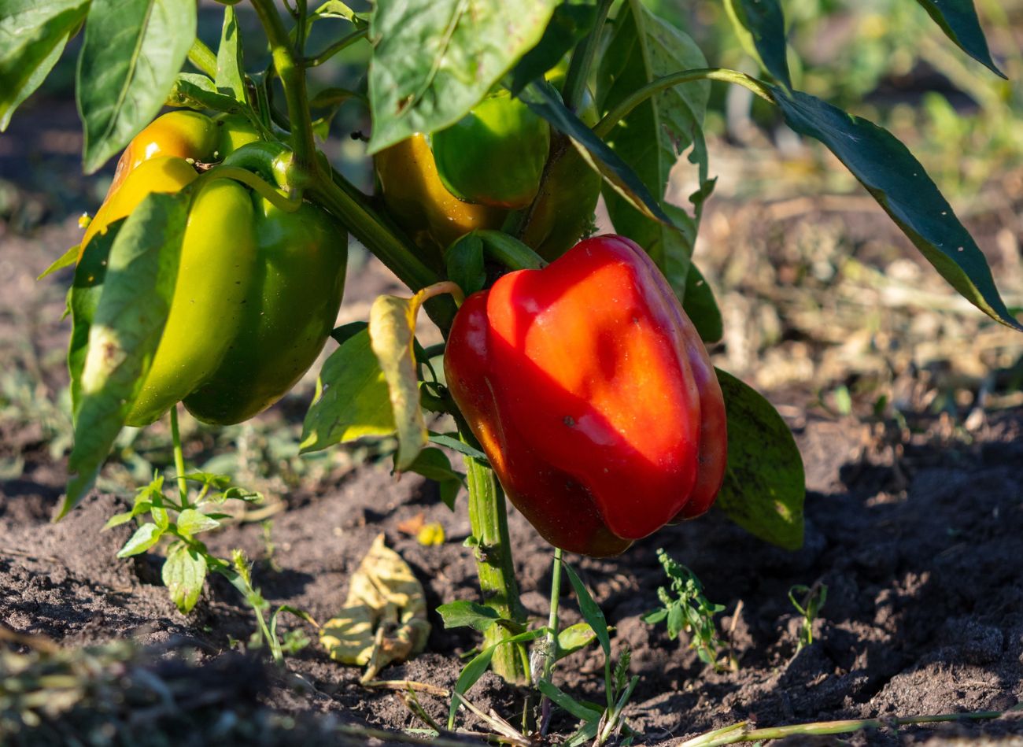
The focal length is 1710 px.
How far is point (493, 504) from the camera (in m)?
0.542
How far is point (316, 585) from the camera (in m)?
0.642
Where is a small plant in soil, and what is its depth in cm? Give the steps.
Position in the image: (689, 613)
Opposite edges: (657, 551), (722, 671)
Size in the image = √((722 − 657)² + (671 − 551)²) = 136 px
True size ≈ 4.4 cm
Depth = focal length × true size ÷ size in the image = 1710 × 4.4 ÷ 136 = 55.3 cm
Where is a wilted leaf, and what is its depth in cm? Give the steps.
Position in the image: (378, 614)
Opposite edges: (362, 681), (398, 555)
Size in the image = √((398 − 362)² + (681 − 555)²) = 131 px
True size ≈ 4.6 cm
Depth = focal length × true size ÷ size in the image = 1710 × 4.6 ÷ 131 = 60.0 cm
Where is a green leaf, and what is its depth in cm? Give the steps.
Position in the image: (122, 330)
Opposite edges: (64, 515), (162, 195)
Size in the image = √((162 − 64)² + (515 − 195)²) = 335 px
True size ≈ 8.7 cm
Depth = focal length × true size ÷ size in the image = 1710 × 8.7 ÷ 335 = 44.4 cm
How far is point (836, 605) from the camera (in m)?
0.608
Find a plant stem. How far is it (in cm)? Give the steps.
Position in the image: (496, 569)
Opposite edges: (476, 460), (515, 682)
Size in the image = √((515 − 476)² + (682 − 460)²) = 225 px
True size ≈ 7.2 cm
Depth = focal length × true size ÷ size in the image = 1710 × 7.2 ÷ 225 = 54.7 cm
